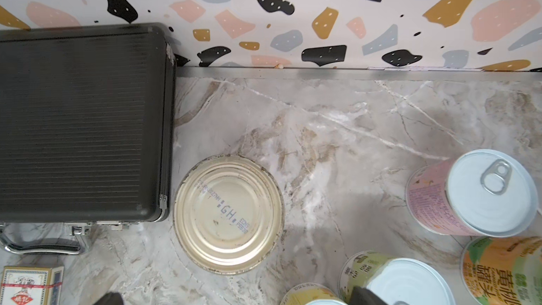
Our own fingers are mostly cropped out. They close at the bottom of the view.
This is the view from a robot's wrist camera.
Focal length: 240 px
Q1. fingertips to the black briefcase at 39,127 under 18 in?
A1. Yep.

